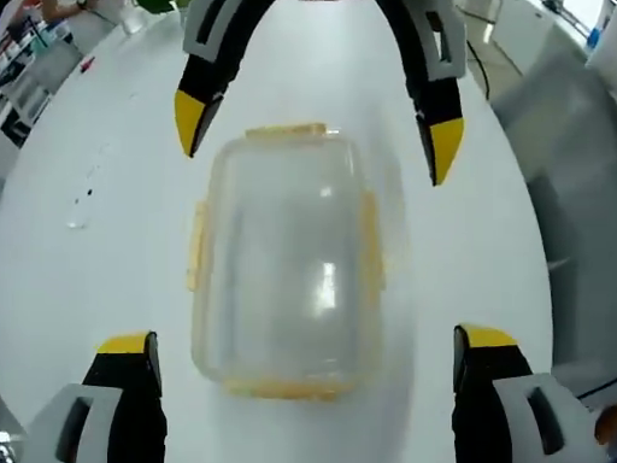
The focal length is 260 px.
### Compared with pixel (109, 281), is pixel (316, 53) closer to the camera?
No.

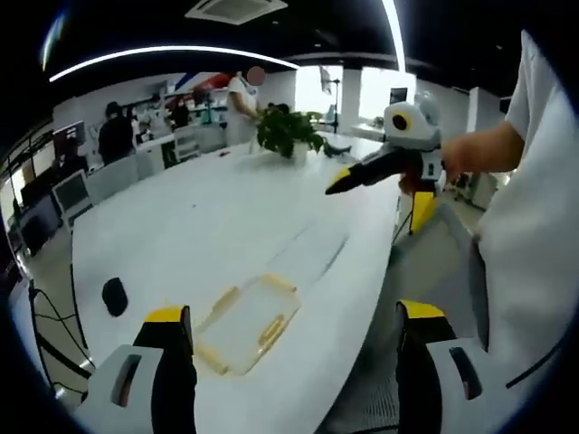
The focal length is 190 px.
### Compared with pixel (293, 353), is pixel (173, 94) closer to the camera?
No.

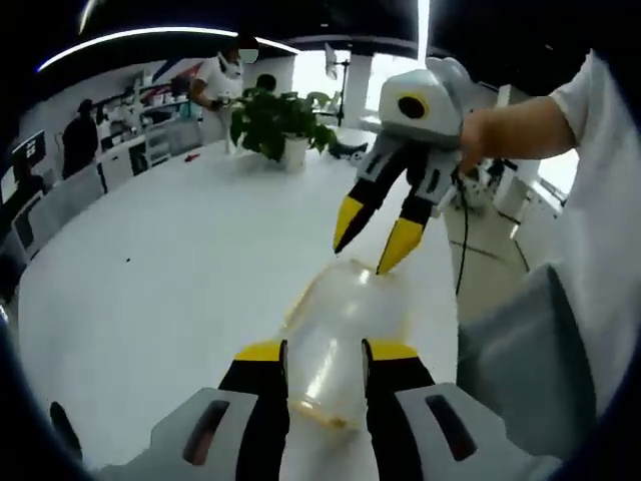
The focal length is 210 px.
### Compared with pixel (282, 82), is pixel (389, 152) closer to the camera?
Yes.

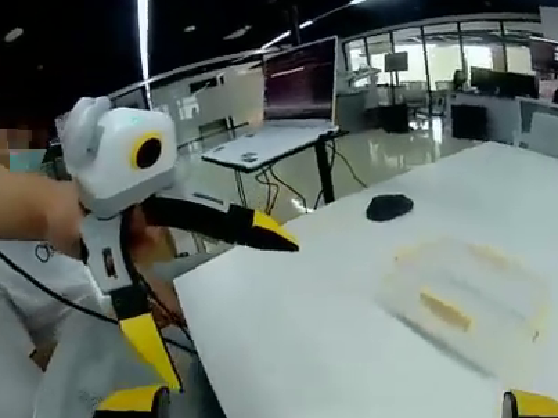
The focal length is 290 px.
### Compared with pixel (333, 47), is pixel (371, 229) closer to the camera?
Yes.

